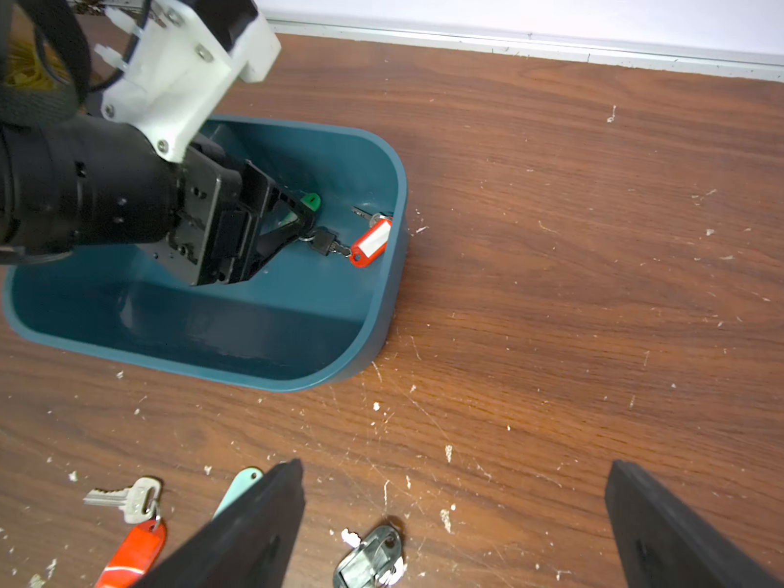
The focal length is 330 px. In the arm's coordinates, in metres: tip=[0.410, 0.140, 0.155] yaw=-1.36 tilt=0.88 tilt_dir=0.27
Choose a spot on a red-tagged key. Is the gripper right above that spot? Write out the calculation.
Red-tagged key: at (134, 558)
Spot straight below the gripper: (453, 465)
Gap right in the image ≈ -0.205 m
Gap up in the image ≈ -0.052 m
Image right, in the arm's axes = (cos(yaw), sin(yaw)) = (cos(-1.36), sin(-1.36)) = (0.209, -0.978)
Image up, in the arm's axes = (-sin(yaw), cos(yaw)) = (0.978, 0.209)
Move = gap right × image right + gap up × image up = -0.205 × (0.209, -0.978) + (-0.052) × (0.978, 0.209) = (-0.094, 0.190) m
New position = tip + move = (0.410, 0.140) + (-0.094, 0.190) = (0.316, 0.330) m
Length of the move = √((-0.094)² + 0.190²) = 0.212 m
Lined up (within 0.02 m)? 0.212 ≥ 0.02, so no
